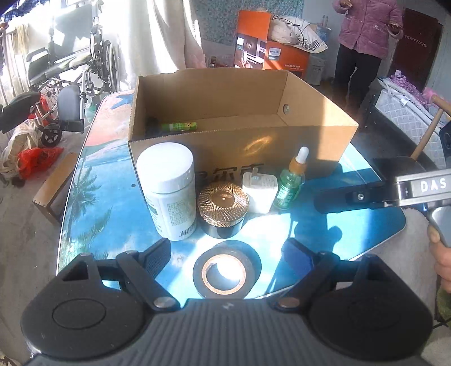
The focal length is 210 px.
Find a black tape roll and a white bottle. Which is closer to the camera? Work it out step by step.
Black tape roll: pixel (227, 270), depth: about 22.2 cm
White bottle: pixel (168, 191), depth: about 17.6 cm
Comparison: 17.6 < 22.2
Closer to the camera: white bottle
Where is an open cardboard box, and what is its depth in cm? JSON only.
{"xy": [270, 157], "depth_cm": 26.1}
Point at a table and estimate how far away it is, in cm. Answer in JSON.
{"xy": [112, 203], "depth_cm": 27.1}
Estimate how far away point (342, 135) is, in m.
0.266
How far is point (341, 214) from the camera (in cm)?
29.4
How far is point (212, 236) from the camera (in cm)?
25.3
